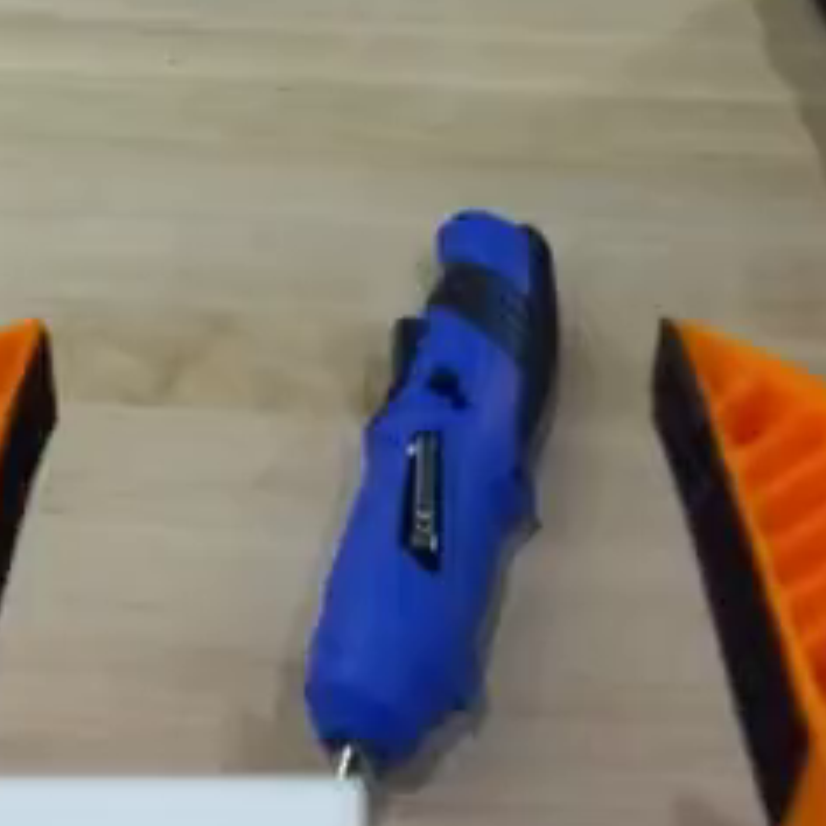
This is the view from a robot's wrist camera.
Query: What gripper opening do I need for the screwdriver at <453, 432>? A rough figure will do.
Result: 6 cm
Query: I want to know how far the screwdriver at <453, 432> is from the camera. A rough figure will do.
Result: 40 cm
